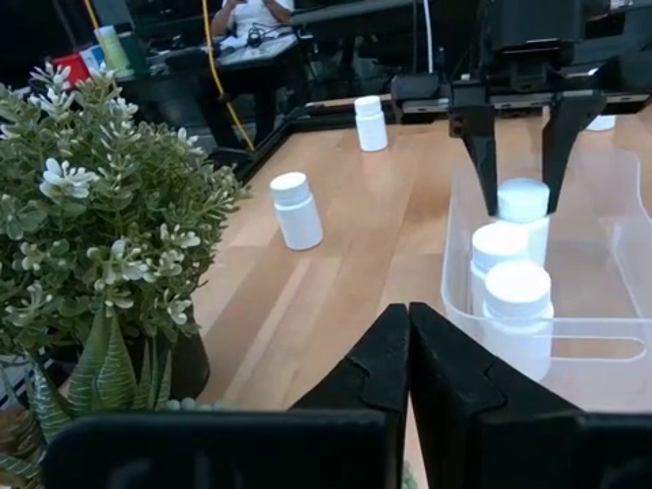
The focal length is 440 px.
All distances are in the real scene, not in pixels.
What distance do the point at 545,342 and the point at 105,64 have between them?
7.785 ft

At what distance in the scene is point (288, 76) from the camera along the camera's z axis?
239.1 centimetres

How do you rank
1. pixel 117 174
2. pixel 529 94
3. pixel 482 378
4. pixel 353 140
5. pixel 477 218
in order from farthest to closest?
pixel 353 140, pixel 477 218, pixel 529 94, pixel 117 174, pixel 482 378

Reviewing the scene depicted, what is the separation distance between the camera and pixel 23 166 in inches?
8.95

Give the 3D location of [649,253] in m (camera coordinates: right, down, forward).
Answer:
(0.221, 0.006, 0.278)

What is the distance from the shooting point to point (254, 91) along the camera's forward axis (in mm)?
2383

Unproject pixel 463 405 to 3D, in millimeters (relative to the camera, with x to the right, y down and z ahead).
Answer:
(20, 23, 61)

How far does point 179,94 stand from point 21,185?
2466 mm

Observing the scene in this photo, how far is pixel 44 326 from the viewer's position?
0.216m

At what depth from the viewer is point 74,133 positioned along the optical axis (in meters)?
0.236

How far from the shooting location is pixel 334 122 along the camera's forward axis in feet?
2.538

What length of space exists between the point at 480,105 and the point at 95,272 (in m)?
0.254

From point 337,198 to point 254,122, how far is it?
215.3 cm

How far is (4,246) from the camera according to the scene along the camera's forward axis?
21.1cm

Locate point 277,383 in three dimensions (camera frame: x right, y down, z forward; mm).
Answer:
(-34, 101, 321)

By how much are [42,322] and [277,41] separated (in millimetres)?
2334

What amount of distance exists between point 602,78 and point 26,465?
389mm

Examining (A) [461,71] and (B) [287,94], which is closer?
(A) [461,71]

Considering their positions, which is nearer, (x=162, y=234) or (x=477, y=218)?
(x=162, y=234)

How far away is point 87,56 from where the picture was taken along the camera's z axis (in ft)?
7.557

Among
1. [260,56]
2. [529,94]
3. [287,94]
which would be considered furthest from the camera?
[287,94]

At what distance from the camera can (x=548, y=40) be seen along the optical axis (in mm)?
247

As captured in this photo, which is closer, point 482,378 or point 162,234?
point 482,378
